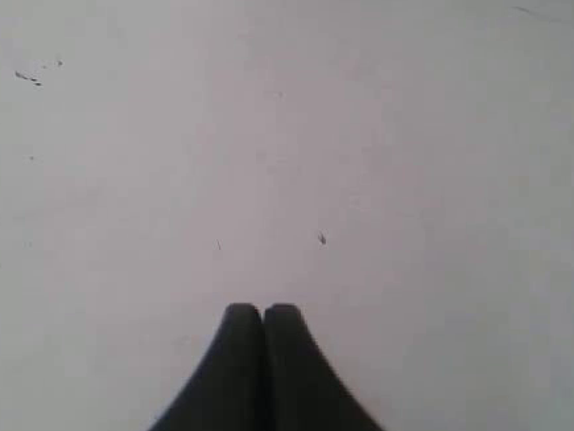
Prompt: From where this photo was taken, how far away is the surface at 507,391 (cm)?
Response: 22.6 centimeters

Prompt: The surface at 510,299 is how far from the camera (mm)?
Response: 249 millimeters

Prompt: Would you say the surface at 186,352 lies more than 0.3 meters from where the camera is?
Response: No

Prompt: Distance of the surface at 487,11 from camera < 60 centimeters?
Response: Yes

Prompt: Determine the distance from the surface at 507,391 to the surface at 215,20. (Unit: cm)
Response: 21.3 centimeters

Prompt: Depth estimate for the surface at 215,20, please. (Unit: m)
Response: 0.322 meters

